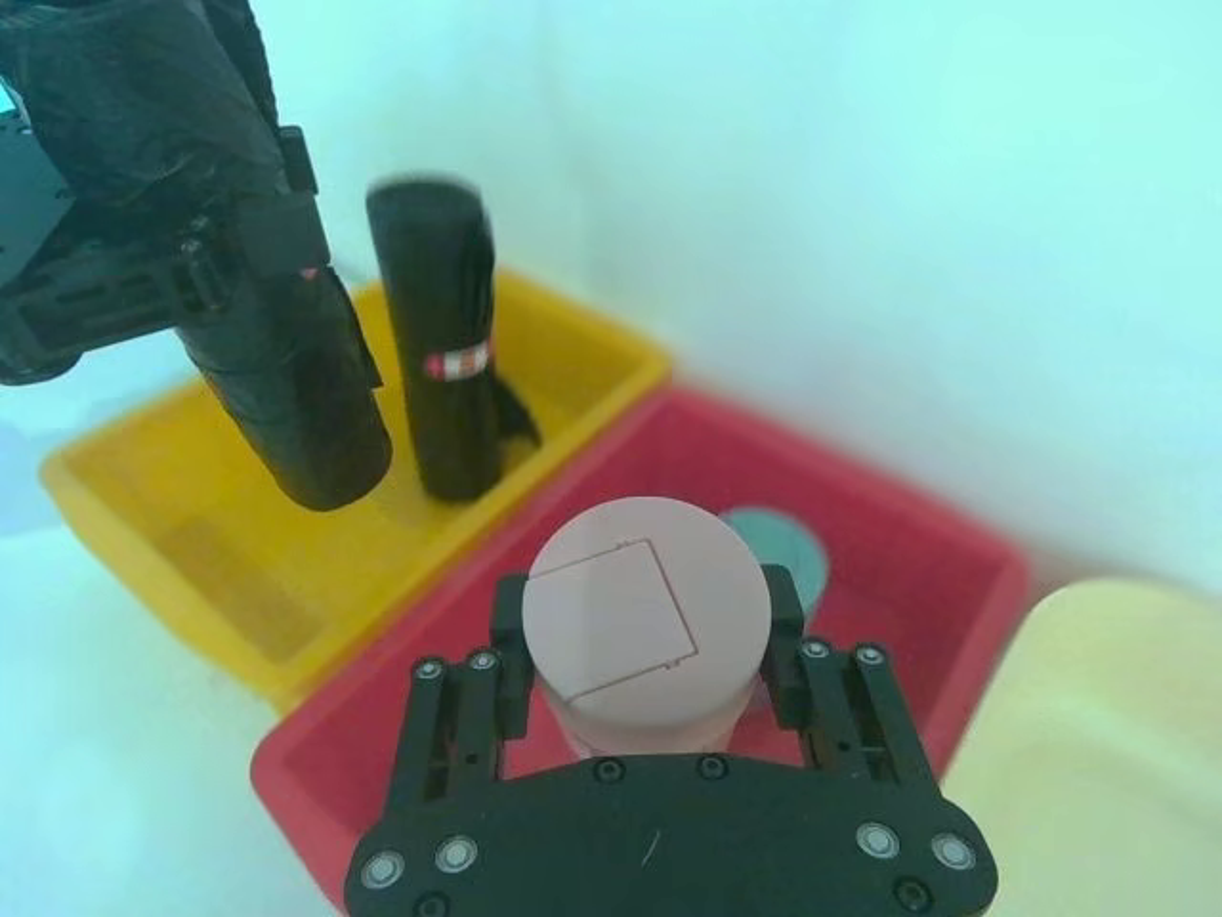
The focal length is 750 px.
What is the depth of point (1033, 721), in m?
0.310
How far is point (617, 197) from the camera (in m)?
0.354
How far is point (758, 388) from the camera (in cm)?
36.4
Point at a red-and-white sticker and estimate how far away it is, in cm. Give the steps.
Location: (461, 363)
Edges: (427, 371), (490, 357)
Span in pixels = √((490 − 427)² + (371 − 357)²) = 65 px
Real span ≈ 2.9 cm
Distance = focal length × real span ÷ span in pixels = 750 × 2.9 ÷ 65 = 33.5 cm
